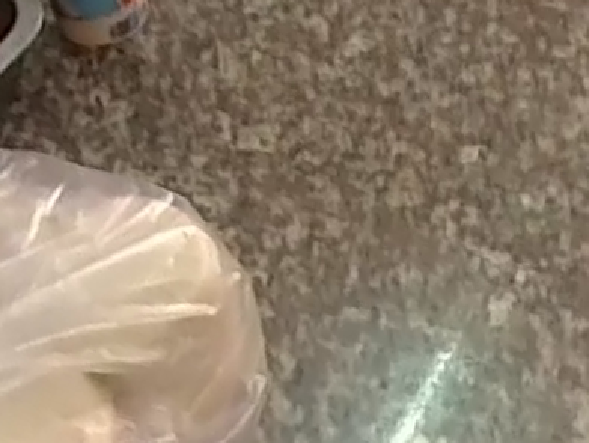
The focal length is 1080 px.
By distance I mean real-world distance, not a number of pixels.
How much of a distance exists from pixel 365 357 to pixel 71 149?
18.1 centimetres

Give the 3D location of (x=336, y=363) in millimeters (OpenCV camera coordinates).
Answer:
(17, 56, 426)

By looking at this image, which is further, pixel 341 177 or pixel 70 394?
pixel 341 177

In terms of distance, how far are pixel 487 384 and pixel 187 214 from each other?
133 millimetres

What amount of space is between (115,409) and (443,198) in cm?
18.2

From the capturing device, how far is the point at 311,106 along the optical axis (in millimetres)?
510

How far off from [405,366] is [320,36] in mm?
192

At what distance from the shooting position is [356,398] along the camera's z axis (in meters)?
0.416

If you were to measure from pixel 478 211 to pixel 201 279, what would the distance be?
0.146 m

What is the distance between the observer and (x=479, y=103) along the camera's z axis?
504mm

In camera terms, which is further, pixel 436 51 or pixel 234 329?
pixel 436 51

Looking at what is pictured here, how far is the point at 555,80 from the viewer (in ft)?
1.667

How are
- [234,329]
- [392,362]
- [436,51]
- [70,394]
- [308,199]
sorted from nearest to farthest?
[70,394], [234,329], [392,362], [308,199], [436,51]

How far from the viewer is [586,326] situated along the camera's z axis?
1.399 ft

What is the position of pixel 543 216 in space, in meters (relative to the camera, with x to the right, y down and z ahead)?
(0.107, -0.002, 0.461)

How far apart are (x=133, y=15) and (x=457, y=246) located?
214mm

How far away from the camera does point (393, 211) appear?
1.538ft

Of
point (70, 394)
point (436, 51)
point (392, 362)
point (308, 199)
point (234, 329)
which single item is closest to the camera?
point (70, 394)

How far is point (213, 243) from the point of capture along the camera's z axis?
382 mm

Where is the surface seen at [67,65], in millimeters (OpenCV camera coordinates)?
(-114, -79, 545)

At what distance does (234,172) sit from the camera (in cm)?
49.1

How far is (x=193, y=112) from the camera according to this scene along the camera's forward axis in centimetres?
51.4

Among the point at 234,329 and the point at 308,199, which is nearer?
the point at 234,329
